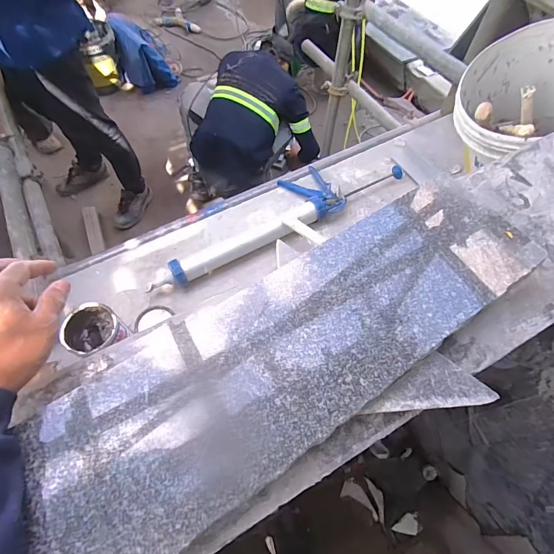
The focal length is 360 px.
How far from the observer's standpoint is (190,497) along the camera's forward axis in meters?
0.270

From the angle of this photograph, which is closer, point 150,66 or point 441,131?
point 441,131

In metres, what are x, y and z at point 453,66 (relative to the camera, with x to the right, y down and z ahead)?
(0.489, -0.584, 0.998)

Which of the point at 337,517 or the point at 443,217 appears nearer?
the point at 443,217

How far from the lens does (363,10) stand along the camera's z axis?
115.8cm

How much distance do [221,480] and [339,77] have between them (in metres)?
1.437

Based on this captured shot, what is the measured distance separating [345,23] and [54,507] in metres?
1.411

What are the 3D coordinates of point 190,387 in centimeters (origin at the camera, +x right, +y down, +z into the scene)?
(-7.5, 9.5, 31.0)

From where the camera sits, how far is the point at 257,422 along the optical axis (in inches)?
11.74

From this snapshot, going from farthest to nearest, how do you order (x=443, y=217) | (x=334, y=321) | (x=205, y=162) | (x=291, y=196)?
(x=205, y=162), (x=291, y=196), (x=443, y=217), (x=334, y=321)

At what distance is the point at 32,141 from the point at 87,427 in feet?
7.279

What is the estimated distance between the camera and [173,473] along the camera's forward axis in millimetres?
278

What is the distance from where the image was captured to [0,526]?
9.42 inches

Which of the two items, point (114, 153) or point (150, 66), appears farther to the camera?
point (150, 66)

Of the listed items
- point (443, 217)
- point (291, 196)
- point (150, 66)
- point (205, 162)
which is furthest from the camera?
point (150, 66)

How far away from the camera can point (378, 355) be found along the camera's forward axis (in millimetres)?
329

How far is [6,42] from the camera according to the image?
3.481ft

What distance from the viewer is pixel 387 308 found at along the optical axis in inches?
13.89

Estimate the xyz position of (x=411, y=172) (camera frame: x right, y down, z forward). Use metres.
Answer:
(0.377, -0.295, 1.014)

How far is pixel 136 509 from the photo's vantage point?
265mm

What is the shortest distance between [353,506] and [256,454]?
3.629ft

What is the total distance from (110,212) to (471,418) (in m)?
1.801

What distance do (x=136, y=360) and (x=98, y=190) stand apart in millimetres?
1908
